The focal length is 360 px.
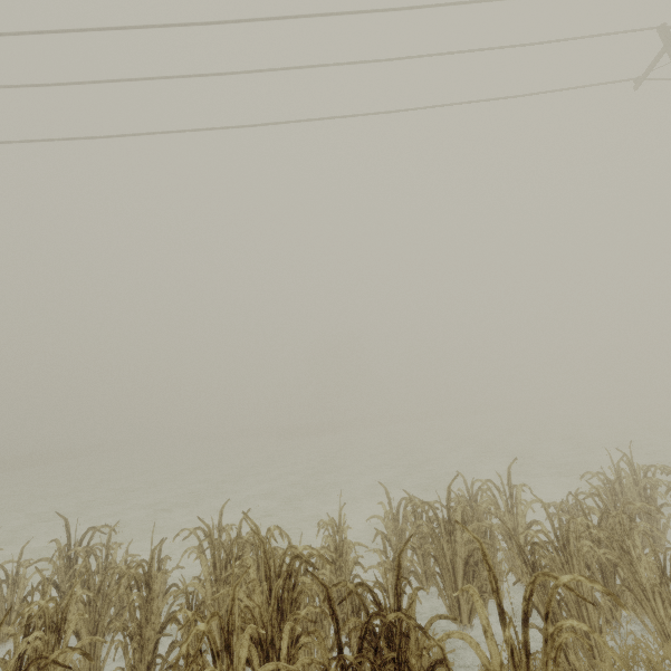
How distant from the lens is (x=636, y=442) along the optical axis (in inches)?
796

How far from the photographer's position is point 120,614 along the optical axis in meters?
5.56

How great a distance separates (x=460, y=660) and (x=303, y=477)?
1725 centimetres

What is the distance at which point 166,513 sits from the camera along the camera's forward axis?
49.5ft

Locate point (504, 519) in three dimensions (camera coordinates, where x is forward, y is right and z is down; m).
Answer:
(6.07, 2.85, 3.14)

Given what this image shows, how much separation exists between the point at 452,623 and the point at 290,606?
3.19 m

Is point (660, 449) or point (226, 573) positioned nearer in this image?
point (226, 573)

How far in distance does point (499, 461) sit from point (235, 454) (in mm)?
27209

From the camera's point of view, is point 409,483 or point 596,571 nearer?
point 596,571

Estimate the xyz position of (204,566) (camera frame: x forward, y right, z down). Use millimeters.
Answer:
(4206, -1565, 2770)

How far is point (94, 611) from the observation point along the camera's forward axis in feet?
15.0

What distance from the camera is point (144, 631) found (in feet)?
13.2

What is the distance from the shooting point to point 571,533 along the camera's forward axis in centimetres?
453

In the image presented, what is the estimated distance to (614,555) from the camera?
4.33 m

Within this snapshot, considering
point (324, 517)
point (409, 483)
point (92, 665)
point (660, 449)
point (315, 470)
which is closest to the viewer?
point (92, 665)

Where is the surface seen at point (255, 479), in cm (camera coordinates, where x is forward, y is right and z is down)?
(2185, -498, 893)

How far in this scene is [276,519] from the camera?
12187mm

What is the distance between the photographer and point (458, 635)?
2.16m

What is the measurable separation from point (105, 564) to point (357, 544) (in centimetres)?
405

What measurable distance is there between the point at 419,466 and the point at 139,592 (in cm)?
1843

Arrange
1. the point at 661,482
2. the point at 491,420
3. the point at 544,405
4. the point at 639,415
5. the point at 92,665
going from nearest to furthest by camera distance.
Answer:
1. the point at 92,665
2. the point at 661,482
3. the point at 639,415
4. the point at 491,420
5. the point at 544,405

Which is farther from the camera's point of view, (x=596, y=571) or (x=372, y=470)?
(x=372, y=470)
